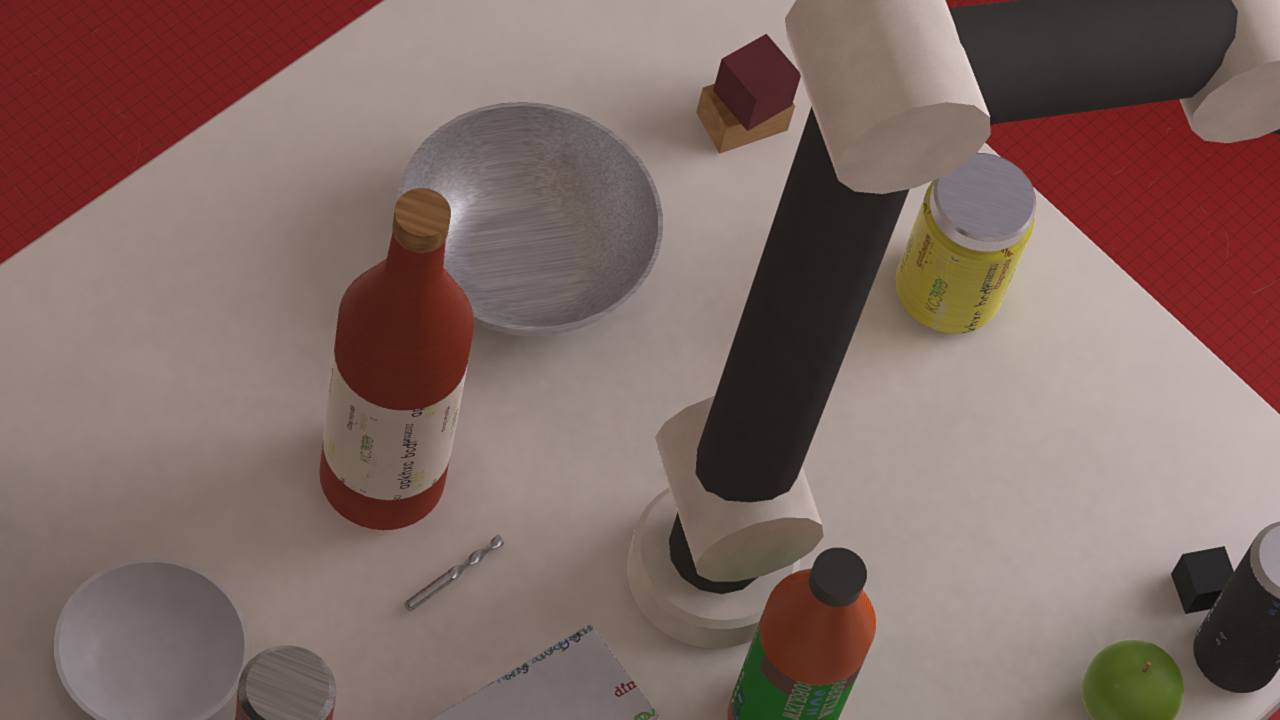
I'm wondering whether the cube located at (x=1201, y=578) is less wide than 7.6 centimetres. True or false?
True.
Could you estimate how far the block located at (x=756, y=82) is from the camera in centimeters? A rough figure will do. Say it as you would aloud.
Two hundred twenty-nine centimetres.
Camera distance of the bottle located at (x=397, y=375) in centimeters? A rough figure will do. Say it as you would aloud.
Two hundred two centimetres.
